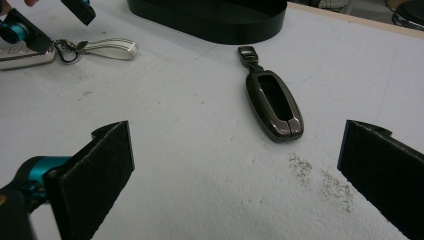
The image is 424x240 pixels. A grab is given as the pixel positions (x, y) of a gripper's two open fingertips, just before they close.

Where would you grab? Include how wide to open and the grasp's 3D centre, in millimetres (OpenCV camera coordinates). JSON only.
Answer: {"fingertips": [[234, 96], [296, 94]], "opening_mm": 63, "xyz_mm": [54, -24, 217]}

